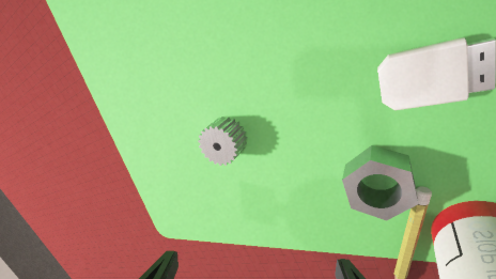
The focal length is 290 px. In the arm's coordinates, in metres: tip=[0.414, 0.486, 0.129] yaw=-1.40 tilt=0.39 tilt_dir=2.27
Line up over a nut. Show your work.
Nut: pixel (376, 198)
Where the gripper would land: (303, 161)
Error right in the image ≈ 0.052 m
Error up in the image ≈ -0.010 m
Image right, in the arm's axes = (cos(yaw), sin(yaw)) = (cos(-1.40), sin(-1.40)) = (0.170, -0.985)
Image up, in the arm's axes = (-sin(yaw), cos(yaw)) = (0.985, 0.170)
Move = error right × image right + error up × image up = 0.052 × (0.170, -0.985) + (-0.010) × (0.985, 0.170) = (-0.001, -0.053) m
Goal = tip + move = (0.414, 0.486) + (-0.001, -0.053) = (0.413, 0.433) m
Length of the move = √((-0.001)² + (-0.053)²) = 0.053 m
Lined up already (within 0.02 m)? 0.053 ≥ 0.02, so no
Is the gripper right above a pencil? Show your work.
Pencil: pixel (412, 235)
Where the gripper would land: (303, 161)
Error right in the image ≈ 0.079 m
Error up in the image ≈ -0.034 m
Image right, in the arm's axes = (cos(yaw), sin(yaw)) = (cos(-1.40), sin(-1.40)) = (0.170, -0.985)
Image up, in the arm's axes = (-sin(yaw), cos(yaw)) = (0.985, 0.170)
Move = error right × image right + error up × image up = 0.079 × (0.170, -0.985) + (-0.034) × (0.985, 0.170) = (-0.020, -0.084) m
Goal = tip + move = (0.414, 0.486) + (-0.020, -0.084) = (0.394, 0.402) m
Length of the move = √((-0.020)² + (-0.084)²) = 0.086 m
Lined up (within 0.02 m)? 0.086 ≥ 0.02, so no
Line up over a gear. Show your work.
Gear: pixel (226, 137)
Where the gripper would land: (303, 161)
Error right in the image ≈ -0.052 m
Error up in the image ≈ 0.019 m
Image right, in the arm's axes = (cos(yaw), sin(yaw)) = (cos(-1.40), sin(-1.40)) = (0.170, -0.985)
Image up, in the arm's axes = (-sin(yaw), cos(yaw)) = (0.985, 0.170)
Move = error right × image right + error up × image up = -0.052 × (0.170, -0.985) + 0.019 × (0.985, 0.170) = (0.010, 0.054) m
Goal = tip + move = (0.414, 0.486) + (0.010, 0.054) = (0.424, 0.540) m
Length of the move = √(0.010² + 0.054²) = 0.055 m
Lined up already (within 0.02 m)? 0.055 ≥ 0.02, so no
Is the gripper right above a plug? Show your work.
Plug: pixel (437, 73)
Where the gripper would land: (303, 161)
Error right in the image ≈ 0.064 m
Error up in the image ≈ 0.073 m
Image right, in the arm's axes = (cos(yaw), sin(yaw)) = (cos(-1.40), sin(-1.40)) = (0.170, -0.985)
Image up, in the arm's axes = (-sin(yaw), cos(yaw)) = (0.985, 0.170)
Move = error right × image right + error up × image up = 0.064 × (0.170, -0.985) + 0.073 × (0.985, 0.170) = (0.083, -0.051) m
Goal = tip + move = (0.414, 0.486) + (0.083, -0.051) = (0.497, 0.435) m
Length of the move = √(0.083² + (-0.051)²) = 0.097 m
Lined up (within 0.02 m)? 0.097 ≥ 0.02, so no
